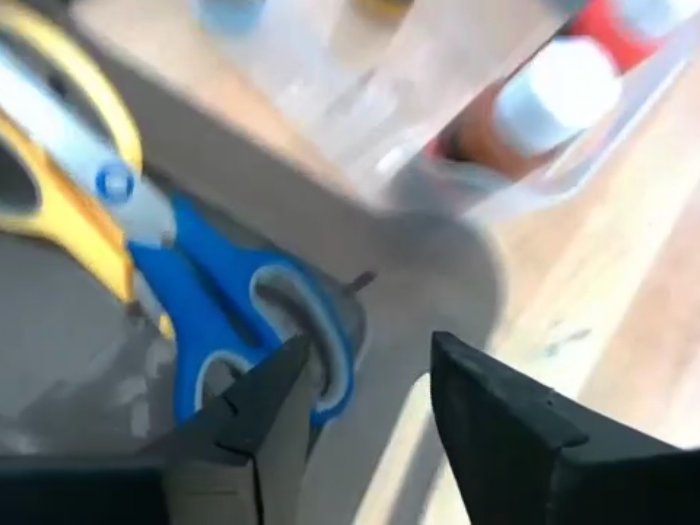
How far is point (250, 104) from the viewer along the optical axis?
0.21 metres

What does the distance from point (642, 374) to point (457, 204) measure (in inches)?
5.06

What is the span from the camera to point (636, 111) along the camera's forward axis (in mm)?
292

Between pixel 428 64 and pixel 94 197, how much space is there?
0.18 meters

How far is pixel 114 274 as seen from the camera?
152mm

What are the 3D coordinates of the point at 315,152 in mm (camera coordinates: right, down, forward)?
(-16, -51, 219)

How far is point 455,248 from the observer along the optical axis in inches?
9.03

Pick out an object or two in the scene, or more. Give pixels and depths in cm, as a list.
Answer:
- yellow-handled scissors [38,161]: 14.6 cm

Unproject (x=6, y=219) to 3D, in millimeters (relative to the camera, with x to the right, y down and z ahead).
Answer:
(-121, -15, 158)

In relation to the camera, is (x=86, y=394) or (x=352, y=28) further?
(x=352, y=28)

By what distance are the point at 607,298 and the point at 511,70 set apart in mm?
134

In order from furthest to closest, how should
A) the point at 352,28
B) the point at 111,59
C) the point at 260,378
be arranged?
the point at 352,28 > the point at 111,59 > the point at 260,378

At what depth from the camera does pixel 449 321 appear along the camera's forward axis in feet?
0.72

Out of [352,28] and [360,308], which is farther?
[352,28]

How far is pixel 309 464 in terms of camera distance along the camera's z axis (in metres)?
0.18

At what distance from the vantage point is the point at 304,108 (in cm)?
22.2

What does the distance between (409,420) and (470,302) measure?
0.204ft

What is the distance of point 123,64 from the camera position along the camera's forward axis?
0.20m
